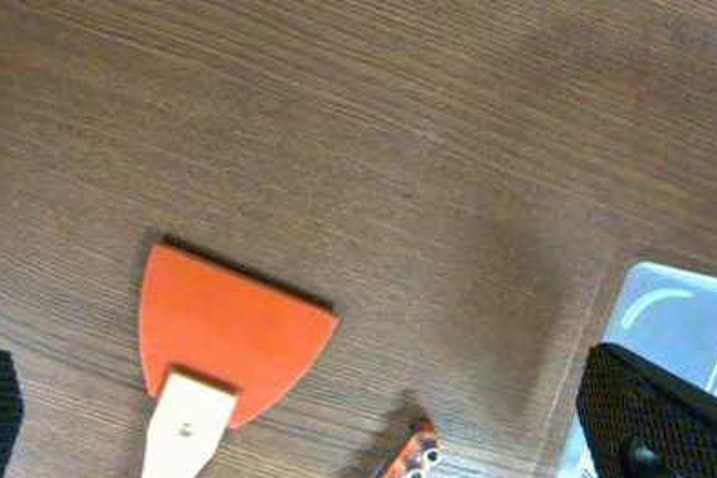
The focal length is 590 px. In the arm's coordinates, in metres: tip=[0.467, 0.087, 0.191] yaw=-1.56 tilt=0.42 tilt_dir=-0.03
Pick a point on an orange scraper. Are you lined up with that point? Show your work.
Orange scraper: at (236, 334)
Spot straight below the gripper: (295, 222)
Error right in the picture ≈ -0.029 m
Error up in the picture ≈ -0.055 m
Picture right, in the arm's axes = (cos(yaw), sin(yaw)) = (cos(-1.56), sin(-1.56)) = (0.011, -1.000)
Picture up, in the arm's axes = (-sin(yaw), cos(yaw)) = (1.000, 0.011)
Move = error right × picture right + error up × picture up = -0.029 × (0.011, -1.000) + (-0.055) × (1.000, 0.011) = (-0.055, 0.028) m
New position = tip + move = (0.467, 0.087) + (-0.055, 0.028) = (0.412, 0.115) m
Length of the move = √((-0.055)² + 0.028²) = 0.062 m
Lined up (within 0.02 m)? 0.062 ≥ 0.02, so no
